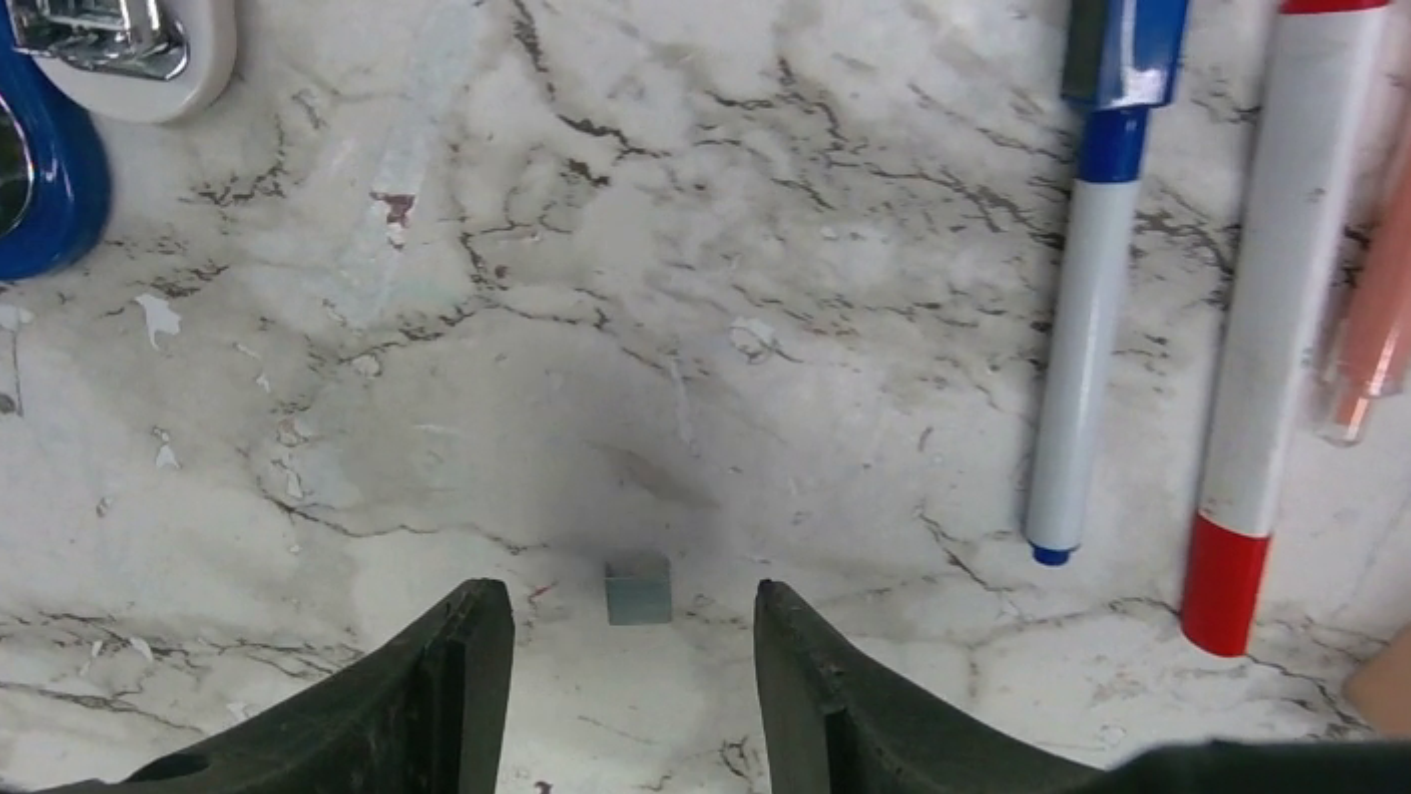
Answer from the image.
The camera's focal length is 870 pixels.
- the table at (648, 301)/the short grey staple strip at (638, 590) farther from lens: the short grey staple strip
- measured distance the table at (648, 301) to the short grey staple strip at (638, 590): 2 in
